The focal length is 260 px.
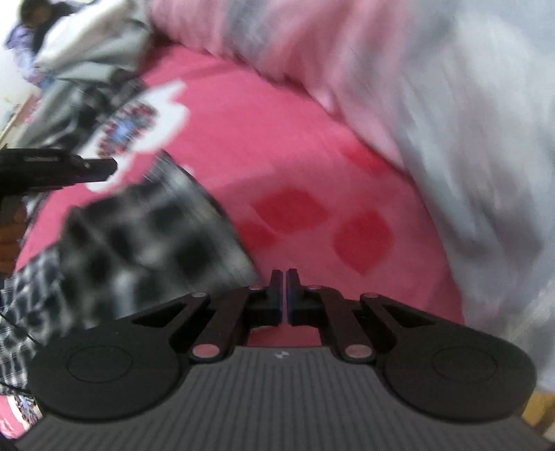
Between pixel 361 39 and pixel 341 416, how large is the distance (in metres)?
0.243

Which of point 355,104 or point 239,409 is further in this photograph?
point 355,104

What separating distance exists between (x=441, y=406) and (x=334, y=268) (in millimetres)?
141

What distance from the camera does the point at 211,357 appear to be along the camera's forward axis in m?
0.057

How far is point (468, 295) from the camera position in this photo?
148 millimetres

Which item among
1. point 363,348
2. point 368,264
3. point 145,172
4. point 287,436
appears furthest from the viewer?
point 145,172

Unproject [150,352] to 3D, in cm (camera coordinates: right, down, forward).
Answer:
(-3.4, 3.2, 5.4)

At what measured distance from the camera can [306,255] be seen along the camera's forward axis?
0.187 metres

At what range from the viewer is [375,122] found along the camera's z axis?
20.4 cm

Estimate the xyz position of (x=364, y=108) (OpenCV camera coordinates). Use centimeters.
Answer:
(7.4, -10.6, 20.9)

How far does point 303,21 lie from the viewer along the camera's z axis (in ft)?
0.634

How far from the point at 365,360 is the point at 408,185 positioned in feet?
0.561

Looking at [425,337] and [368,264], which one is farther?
[368,264]

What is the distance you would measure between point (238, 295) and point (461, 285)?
0.522 feet

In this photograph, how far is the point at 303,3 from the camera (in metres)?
0.181

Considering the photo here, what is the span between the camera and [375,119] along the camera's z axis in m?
0.204

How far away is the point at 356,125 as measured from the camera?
22.0 cm

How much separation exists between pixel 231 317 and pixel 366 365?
42 millimetres

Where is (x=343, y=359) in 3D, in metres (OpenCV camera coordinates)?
(0.015, 0.033, 0.057)

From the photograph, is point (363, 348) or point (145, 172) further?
point (145, 172)

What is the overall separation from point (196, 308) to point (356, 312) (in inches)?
2.10

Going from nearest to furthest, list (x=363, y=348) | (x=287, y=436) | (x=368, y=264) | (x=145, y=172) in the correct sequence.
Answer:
1. (x=287, y=436)
2. (x=363, y=348)
3. (x=368, y=264)
4. (x=145, y=172)

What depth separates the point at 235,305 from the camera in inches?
3.25
